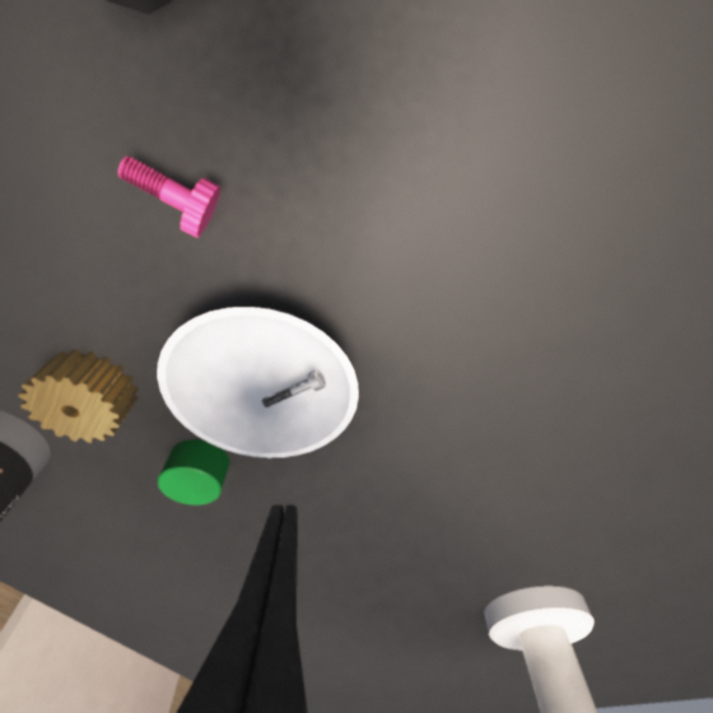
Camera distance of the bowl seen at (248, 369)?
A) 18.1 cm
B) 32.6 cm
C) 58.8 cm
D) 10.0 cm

A

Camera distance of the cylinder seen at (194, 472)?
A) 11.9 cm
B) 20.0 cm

B

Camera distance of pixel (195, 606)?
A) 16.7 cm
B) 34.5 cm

B

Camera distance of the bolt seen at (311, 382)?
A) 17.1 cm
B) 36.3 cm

A

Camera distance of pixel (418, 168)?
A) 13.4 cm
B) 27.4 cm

A

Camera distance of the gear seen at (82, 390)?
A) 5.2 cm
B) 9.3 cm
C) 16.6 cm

C

